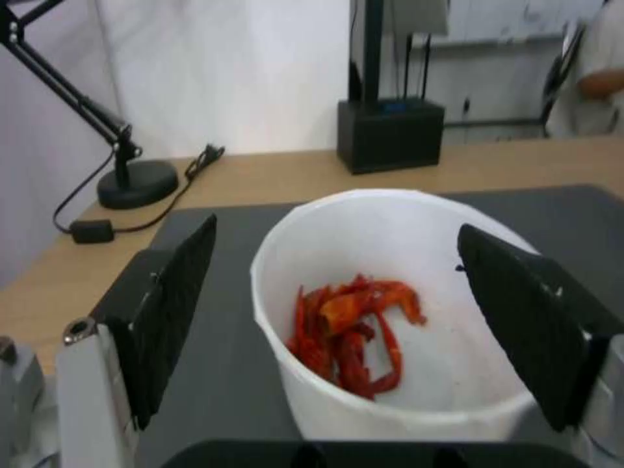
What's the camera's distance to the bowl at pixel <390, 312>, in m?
0.34 m.
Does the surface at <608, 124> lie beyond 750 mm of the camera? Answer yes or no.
Yes.
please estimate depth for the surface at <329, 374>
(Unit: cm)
26 cm.
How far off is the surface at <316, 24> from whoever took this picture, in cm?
70 cm.
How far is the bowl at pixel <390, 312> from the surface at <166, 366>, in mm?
276 mm.
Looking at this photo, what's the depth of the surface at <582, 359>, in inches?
3 in.
